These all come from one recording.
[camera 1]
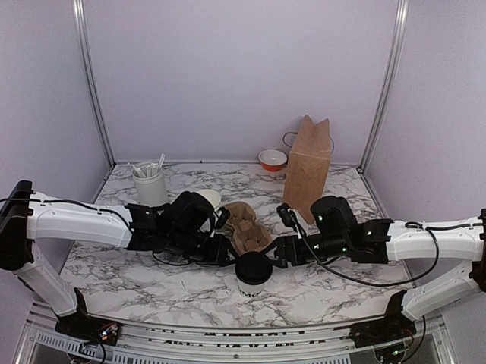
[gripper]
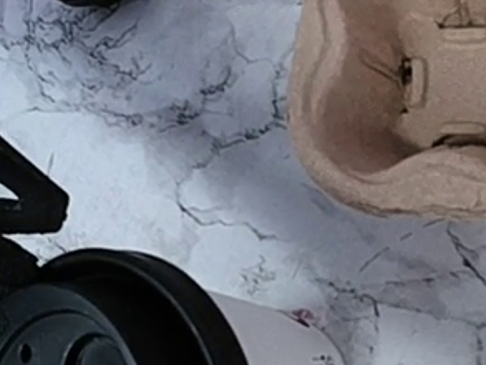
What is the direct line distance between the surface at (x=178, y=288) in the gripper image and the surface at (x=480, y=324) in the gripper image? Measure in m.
0.127 m

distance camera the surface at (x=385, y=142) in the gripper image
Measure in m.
0.203 m

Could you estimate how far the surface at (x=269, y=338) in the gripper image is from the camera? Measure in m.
0.153 m

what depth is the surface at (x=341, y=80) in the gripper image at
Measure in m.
0.185 m

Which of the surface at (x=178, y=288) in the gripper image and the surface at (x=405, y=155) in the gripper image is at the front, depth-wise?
the surface at (x=178, y=288) in the gripper image

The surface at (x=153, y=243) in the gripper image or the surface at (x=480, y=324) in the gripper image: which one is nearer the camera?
the surface at (x=480, y=324) in the gripper image

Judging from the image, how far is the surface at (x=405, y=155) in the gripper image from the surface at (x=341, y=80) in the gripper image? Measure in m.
0.039 m

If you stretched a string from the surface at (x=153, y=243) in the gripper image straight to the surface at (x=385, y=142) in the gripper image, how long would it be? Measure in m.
0.124 m

